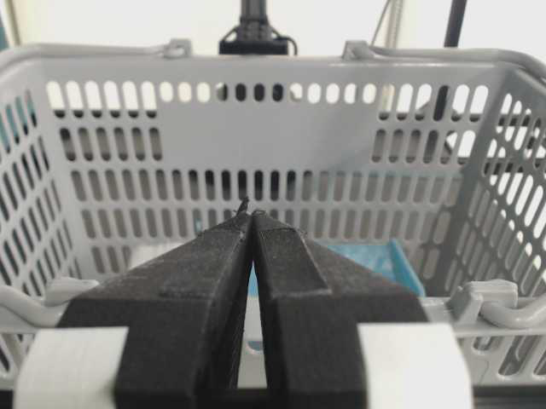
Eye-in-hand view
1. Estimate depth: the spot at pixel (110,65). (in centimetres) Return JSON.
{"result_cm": 42.2}
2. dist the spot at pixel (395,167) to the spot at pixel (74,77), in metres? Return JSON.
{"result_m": 0.293}
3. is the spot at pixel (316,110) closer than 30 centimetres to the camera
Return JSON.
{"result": false}
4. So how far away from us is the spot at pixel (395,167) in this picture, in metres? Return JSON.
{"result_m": 0.510}
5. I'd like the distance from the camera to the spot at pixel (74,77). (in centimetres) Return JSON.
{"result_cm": 42.8}
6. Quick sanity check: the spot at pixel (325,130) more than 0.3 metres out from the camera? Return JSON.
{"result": true}
